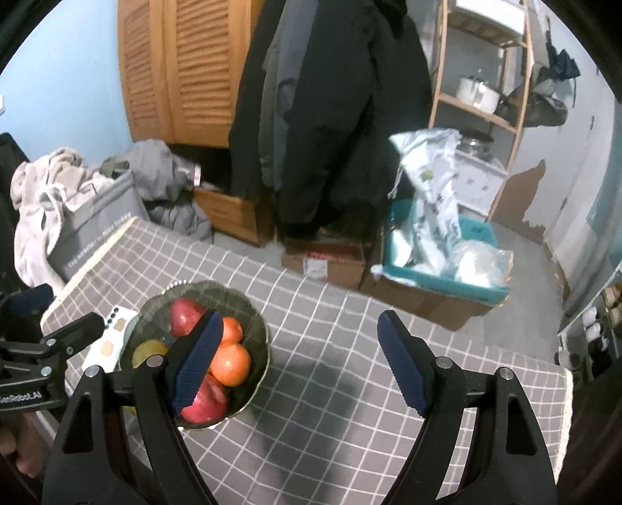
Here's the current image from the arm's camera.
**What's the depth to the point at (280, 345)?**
34.4 centimetres

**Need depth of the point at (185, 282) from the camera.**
38.9 centimetres

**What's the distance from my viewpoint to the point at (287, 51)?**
39.7 centimetres

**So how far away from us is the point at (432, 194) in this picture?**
45.5 centimetres

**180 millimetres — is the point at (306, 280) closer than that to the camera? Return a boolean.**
false

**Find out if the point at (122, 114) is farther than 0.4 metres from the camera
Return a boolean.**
true

